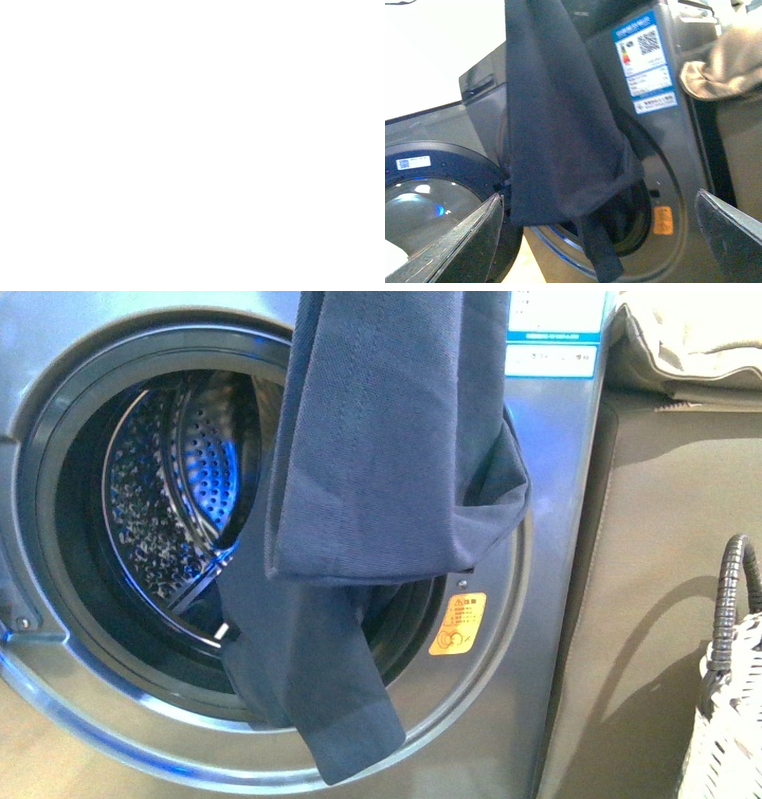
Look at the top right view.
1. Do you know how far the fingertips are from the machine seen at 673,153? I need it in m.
About 0.29 metres.
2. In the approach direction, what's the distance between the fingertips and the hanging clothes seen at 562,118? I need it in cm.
About 20 centimetres.
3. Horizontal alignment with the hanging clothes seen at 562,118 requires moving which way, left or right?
Left.
